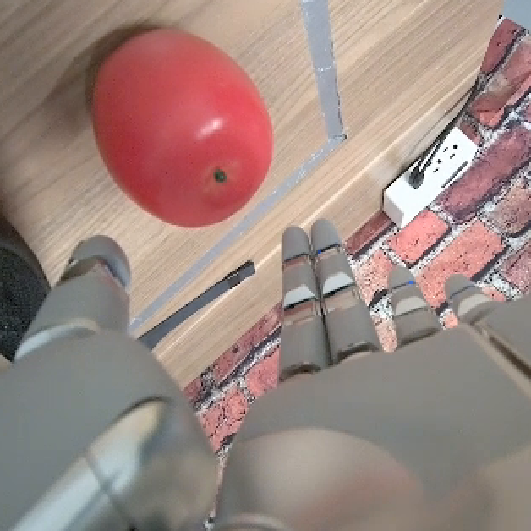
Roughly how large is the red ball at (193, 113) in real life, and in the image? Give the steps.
Actual size ≈ 6.8 cm
Opposite edges: (120, 187), (239, 68)
Size in the image = √((239 − 120)² + (187 − 68)²) = 168 px
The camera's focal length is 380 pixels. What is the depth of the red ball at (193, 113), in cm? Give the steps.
Depth = focal length × actual size / size in the image = 380 × 6.8 / 168 = 15.4 cm
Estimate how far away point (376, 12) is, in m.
0.260
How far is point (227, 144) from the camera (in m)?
0.153
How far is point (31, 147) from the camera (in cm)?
17.2
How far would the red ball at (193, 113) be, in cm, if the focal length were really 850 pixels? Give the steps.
Depth = focal length × actual size / size in the image = 850 × 6.8 / 168 = 34.4 cm
